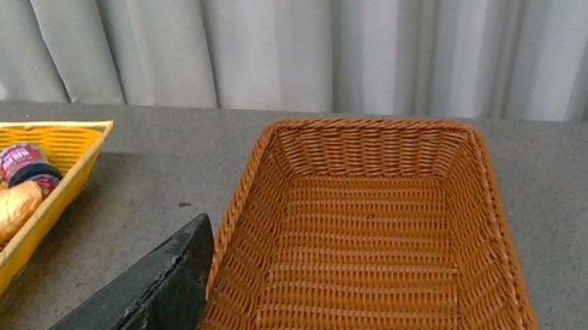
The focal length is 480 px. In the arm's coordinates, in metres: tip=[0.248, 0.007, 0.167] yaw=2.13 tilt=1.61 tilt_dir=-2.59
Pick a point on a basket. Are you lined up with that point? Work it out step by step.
Basket: at (361, 271)
Spot straight below the gripper: below the image
Offset right in the image ≈ -0.012 m
Offset up in the image ≈ 0.240 m
Image right, in the arm's axes = (cos(yaw), sin(yaw)) = (cos(2.13), sin(2.13)) = (-0.531, 0.848)
Image up, in the arm's axes = (-sin(yaw), cos(yaw)) = (-0.848, -0.531)
Move = offset right * image right + offset up * image up = -0.012 * (-0.531, 0.848) + 0.240 * (-0.848, -0.531) = (-0.197, -0.138) m
Goal = tip + move = (0.248, 0.007) + (-0.197, -0.138) = (0.051, -0.131) m
Distance to move = sqrt((-0.197)^2 + (-0.138)^2) = 0.241 m
Lined up (within 0.02 m)? 0.241 >= 0.02, so no
